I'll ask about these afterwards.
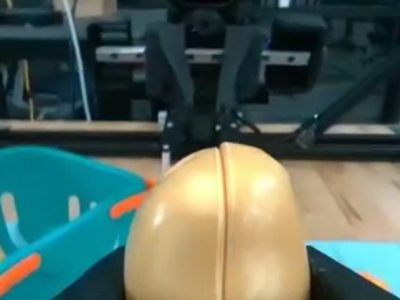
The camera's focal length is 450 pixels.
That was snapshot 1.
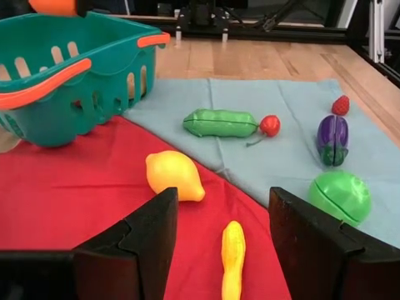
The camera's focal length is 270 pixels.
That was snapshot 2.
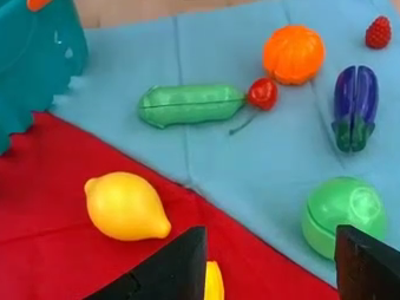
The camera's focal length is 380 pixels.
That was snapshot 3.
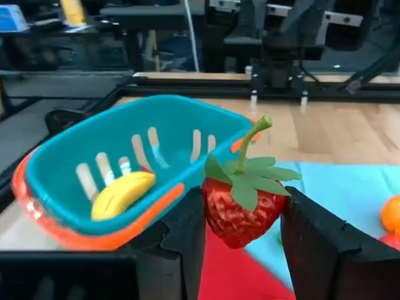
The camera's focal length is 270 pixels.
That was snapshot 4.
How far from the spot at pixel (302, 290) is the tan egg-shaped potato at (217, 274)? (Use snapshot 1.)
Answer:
~18 millimeters
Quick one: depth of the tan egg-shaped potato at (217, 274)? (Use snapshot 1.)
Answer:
About 77 millimeters from the camera.
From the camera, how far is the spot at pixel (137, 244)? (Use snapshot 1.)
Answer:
I'd estimate 84 millimeters.
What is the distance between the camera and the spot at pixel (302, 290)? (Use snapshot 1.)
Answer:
Estimated at 83 millimeters.
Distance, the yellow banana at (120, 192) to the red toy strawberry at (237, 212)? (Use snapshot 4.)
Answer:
Around 250 millimeters, point to point.
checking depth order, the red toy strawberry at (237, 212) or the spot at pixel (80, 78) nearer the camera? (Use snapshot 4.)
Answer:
The red toy strawberry at (237, 212), I think.
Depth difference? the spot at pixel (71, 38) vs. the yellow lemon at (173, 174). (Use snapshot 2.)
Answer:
That's about 159 millimeters.
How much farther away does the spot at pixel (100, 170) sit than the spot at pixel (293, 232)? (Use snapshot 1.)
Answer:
The gap is 317 millimeters.
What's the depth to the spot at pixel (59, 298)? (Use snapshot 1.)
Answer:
Maybe 72 millimeters.
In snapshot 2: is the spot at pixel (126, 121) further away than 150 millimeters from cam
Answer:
Yep.
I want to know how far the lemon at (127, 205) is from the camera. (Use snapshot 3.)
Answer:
Estimated at 241 millimeters.
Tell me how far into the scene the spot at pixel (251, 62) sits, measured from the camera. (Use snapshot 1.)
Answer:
I'd estimate 354 millimeters.
